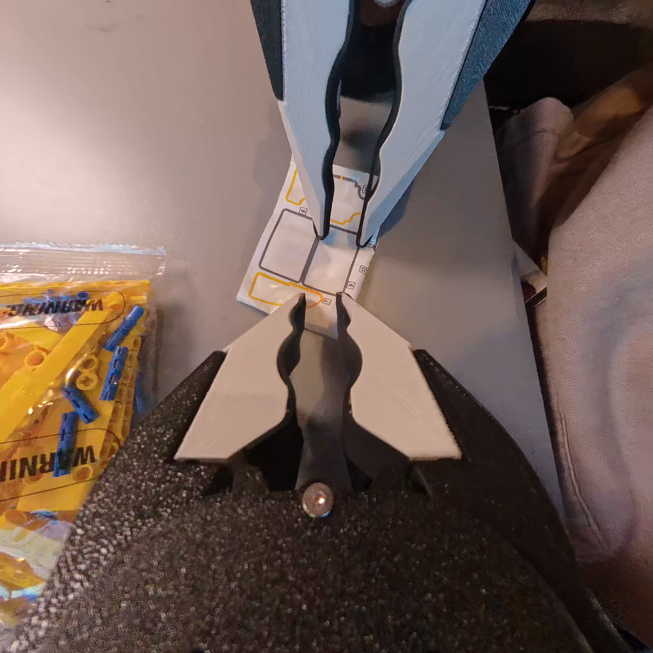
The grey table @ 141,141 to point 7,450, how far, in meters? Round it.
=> around 0.17 meters
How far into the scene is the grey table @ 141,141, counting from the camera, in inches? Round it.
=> around 7 inches
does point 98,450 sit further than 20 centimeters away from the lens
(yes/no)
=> no
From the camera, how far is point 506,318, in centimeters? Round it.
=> around 16 centimeters
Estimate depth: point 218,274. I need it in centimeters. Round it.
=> around 16 centimeters
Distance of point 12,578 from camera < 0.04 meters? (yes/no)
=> no
